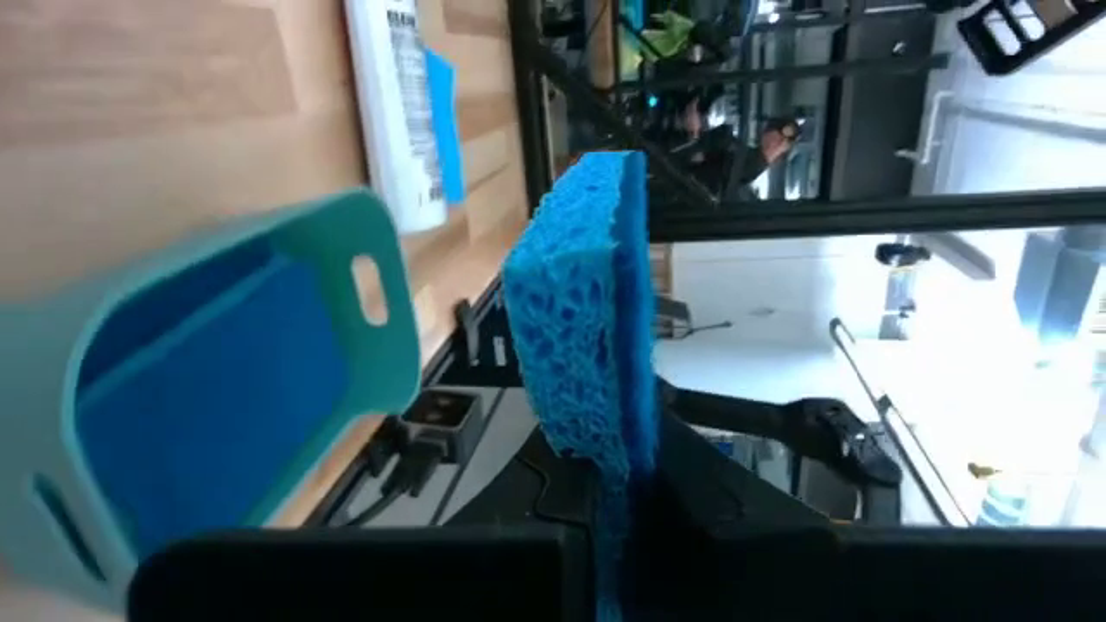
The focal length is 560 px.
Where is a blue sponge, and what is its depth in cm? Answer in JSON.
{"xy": [578, 285], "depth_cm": 6.9}
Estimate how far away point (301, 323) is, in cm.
24.0
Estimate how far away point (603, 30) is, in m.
1.862
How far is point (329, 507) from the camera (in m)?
0.296
